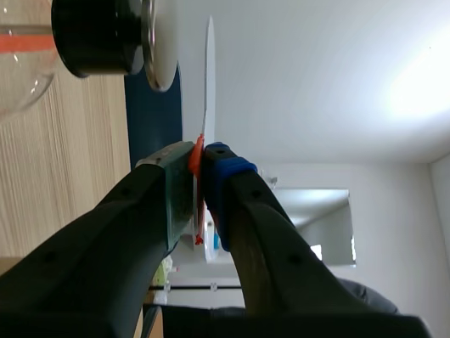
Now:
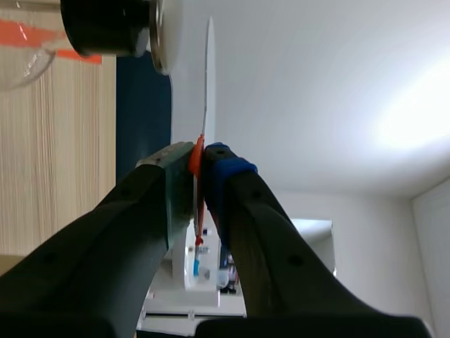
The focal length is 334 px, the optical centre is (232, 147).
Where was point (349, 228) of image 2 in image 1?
[366, 196]
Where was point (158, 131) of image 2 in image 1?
[168, 117]
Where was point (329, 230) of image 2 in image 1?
[346, 199]
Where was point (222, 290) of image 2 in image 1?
hidden
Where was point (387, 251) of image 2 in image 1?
[405, 218]
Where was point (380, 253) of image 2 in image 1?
[398, 220]
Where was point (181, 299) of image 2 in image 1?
[203, 271]
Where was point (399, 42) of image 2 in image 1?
[414, 5]
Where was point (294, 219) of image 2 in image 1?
[310, 190]
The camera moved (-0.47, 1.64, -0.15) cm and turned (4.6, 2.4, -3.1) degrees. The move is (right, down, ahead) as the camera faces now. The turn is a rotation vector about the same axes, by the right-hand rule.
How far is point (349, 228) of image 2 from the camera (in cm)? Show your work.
In image 1: (366, 196)
Lens distortion: small
Without the rotation = (366, 196) rotated by (-4.6, -2.4, 3.1) degrees = (348, 230)
Disparity in y = 230 - 228 = 2 px, too small to triangulate
Depth by eye ≈ 267.0 cm
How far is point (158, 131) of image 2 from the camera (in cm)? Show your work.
In image 1: (168, 117)
Lens distortion: small
Without the rotation = (168, 117) rotated by (-4.6, -2.4, 3.1) degrees = (155, 140)
Disparity in y = 140 - 131 = 9 px, too small to triangulate
Depth by eye ≈ 61.0 cm
